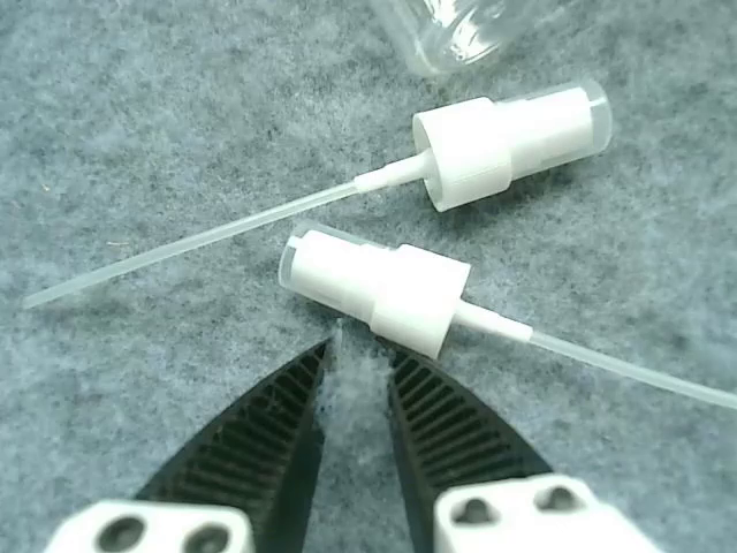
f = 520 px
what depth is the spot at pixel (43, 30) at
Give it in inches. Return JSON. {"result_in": 6}
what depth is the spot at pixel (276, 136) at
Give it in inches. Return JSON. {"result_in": 5}
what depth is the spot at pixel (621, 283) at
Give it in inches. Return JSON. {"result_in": 5}
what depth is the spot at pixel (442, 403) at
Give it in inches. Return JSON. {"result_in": 4}
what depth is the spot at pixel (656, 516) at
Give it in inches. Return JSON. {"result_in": 5}
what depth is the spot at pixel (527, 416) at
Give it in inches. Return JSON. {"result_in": 5}
